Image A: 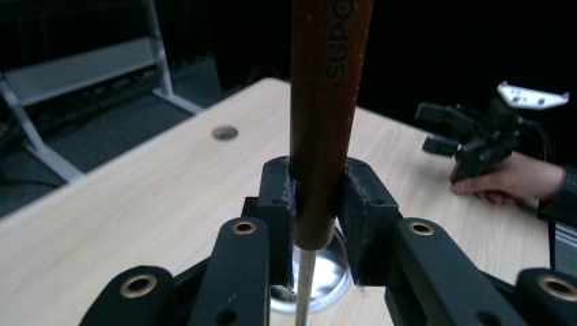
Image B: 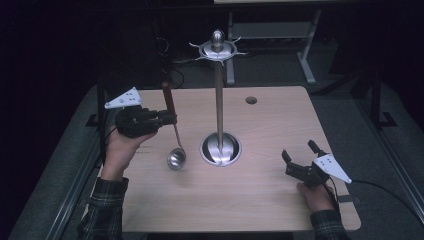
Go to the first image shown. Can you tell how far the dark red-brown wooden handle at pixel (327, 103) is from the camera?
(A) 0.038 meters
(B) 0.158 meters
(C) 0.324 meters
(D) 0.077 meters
D
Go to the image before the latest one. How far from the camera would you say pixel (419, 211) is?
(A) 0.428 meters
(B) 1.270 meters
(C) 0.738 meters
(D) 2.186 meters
A
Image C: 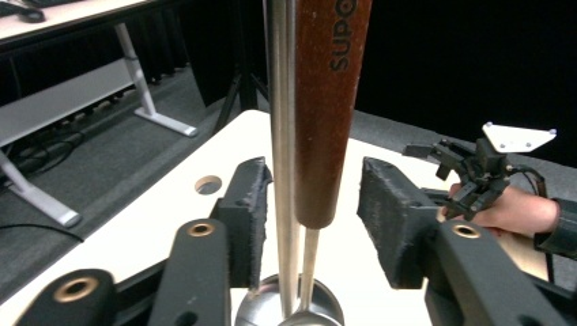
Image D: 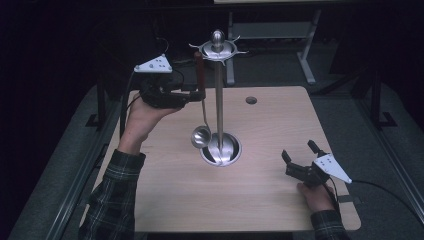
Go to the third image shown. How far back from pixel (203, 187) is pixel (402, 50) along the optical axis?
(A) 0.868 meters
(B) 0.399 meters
A
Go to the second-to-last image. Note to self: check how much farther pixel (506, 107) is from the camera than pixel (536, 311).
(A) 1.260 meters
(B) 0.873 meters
A
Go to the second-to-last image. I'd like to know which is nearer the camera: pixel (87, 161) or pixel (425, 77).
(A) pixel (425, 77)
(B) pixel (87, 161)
A
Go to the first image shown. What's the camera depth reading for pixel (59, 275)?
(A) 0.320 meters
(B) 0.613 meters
A
